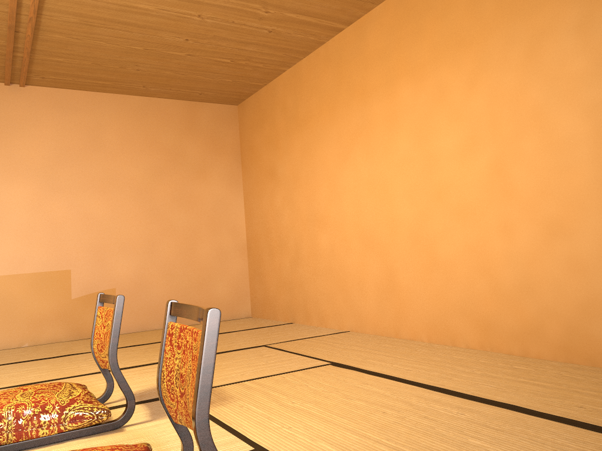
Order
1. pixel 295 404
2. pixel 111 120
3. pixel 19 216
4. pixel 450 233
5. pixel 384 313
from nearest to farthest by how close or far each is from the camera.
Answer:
pixel 295 404 < pixel 450 233 < pixel 384 313 < pixel 19 216 < pixel 111 120

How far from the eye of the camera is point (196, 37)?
4.25 meters

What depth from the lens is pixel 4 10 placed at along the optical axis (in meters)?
3.60

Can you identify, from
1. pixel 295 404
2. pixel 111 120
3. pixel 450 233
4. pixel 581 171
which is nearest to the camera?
pixel 295 404

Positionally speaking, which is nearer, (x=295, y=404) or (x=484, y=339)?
(x=295, y=404)

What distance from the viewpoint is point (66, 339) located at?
505 centimetres

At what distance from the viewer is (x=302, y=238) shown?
5.00m

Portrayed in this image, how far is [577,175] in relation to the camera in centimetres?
265

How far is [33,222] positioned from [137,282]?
1.15m

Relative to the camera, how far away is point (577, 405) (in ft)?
6.63

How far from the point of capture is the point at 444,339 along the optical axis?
3.47 metres

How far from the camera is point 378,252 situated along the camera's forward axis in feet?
13.2

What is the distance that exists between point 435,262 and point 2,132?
414 centimetres

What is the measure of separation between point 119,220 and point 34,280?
3.21ft

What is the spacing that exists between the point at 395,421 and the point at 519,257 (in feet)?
4.70

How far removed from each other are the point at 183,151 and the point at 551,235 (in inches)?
162

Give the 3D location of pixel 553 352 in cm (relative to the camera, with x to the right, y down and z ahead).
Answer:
(135, 62, 280)

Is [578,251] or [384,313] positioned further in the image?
[384,313]

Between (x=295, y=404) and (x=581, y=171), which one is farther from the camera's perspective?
(x=581, y=171)

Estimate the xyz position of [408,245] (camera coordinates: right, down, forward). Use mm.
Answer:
(772, 71, 3732)

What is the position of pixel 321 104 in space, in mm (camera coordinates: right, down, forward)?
(185, -1164, 4625)

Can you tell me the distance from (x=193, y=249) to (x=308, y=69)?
7.64ft

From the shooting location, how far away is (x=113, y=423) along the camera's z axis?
2123 mm
